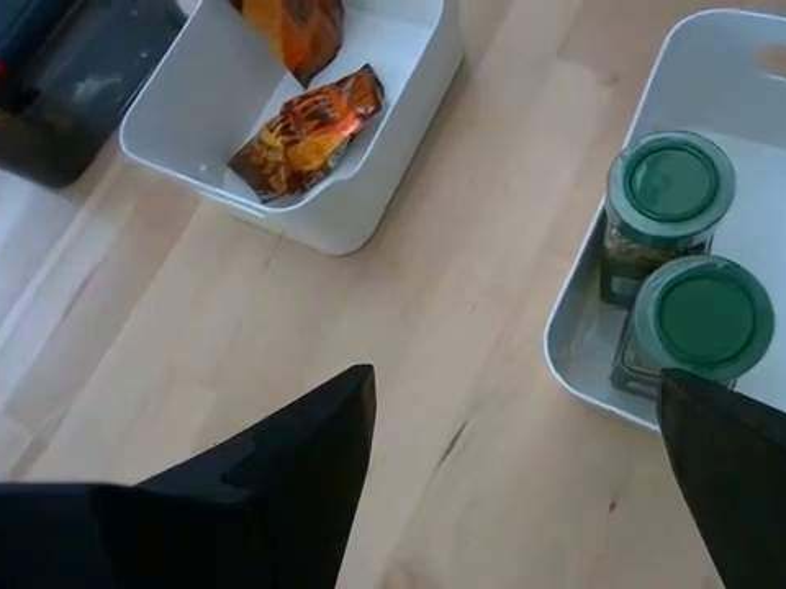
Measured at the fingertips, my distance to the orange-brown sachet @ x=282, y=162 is 27.7 cm.
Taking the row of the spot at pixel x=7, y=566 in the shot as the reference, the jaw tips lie above it.
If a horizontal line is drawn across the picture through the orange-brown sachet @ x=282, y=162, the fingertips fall below it.
